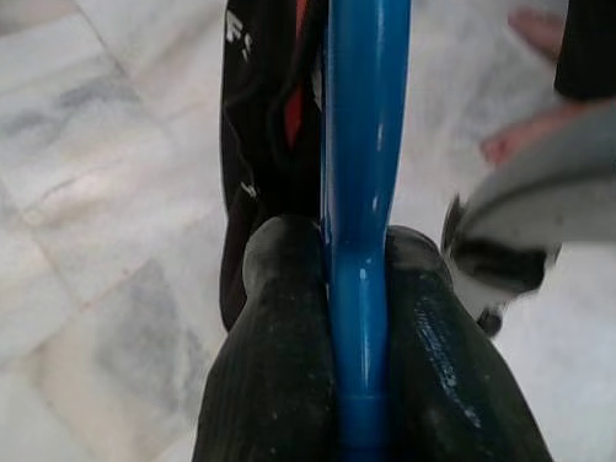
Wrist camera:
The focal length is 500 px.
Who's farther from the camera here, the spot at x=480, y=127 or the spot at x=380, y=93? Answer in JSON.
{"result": "spot at x=480, y=127"}
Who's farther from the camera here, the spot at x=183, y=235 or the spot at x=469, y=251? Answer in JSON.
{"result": "spot at x=183, y=235"}
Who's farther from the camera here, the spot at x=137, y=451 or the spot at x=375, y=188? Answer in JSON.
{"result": "spot at x=137, y=451"}
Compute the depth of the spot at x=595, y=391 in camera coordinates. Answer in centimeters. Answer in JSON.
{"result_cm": 77.6}
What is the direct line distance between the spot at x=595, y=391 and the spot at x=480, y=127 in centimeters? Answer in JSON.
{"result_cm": 47.3}
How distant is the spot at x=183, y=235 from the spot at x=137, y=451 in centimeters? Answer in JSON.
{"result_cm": 33.1}
